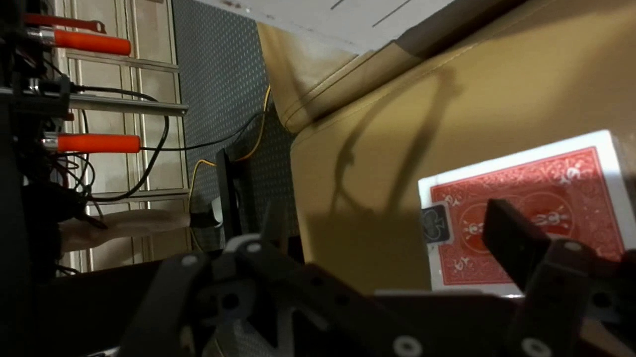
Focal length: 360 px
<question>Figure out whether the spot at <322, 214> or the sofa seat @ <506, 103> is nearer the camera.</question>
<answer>sofa seat @ <506, 103></answer>
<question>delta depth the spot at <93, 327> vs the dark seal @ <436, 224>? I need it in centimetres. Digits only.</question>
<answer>16.2</answer>
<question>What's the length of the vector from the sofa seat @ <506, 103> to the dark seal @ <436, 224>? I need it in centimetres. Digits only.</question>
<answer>8.7</answer>
